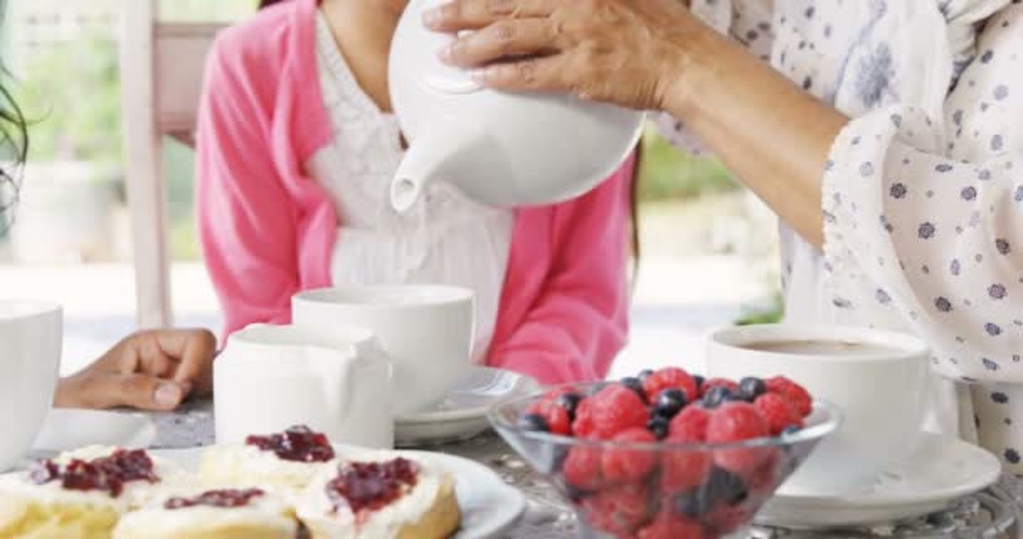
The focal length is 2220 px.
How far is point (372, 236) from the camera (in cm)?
165.6
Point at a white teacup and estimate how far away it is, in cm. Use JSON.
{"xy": [843, 383], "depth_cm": 93.6}
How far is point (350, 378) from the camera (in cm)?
97.9
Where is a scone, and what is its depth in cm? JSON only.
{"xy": [268, 462], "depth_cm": 91.5}
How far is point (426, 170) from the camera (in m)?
1.106
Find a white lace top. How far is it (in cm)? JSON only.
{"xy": [384, 231], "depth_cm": 166.5}
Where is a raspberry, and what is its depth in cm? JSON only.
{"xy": [737, 432], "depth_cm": 84.9}
